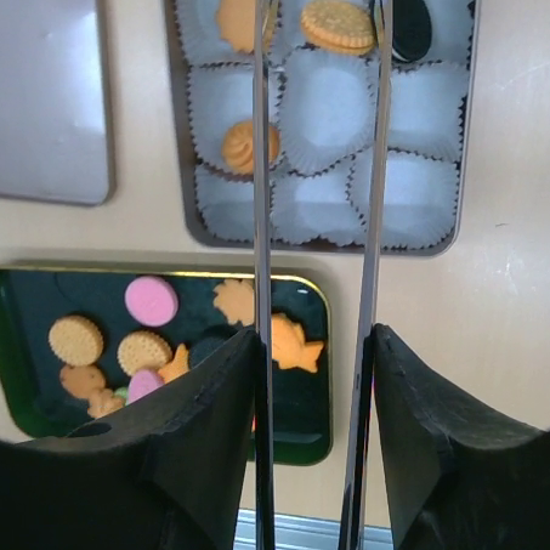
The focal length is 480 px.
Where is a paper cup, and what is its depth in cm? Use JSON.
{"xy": [328, 101], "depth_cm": 31.1}
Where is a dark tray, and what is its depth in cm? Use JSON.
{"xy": [21, 296], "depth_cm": 42.5}
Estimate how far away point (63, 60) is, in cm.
34.6
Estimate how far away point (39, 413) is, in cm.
47.0
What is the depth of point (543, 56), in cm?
30.2
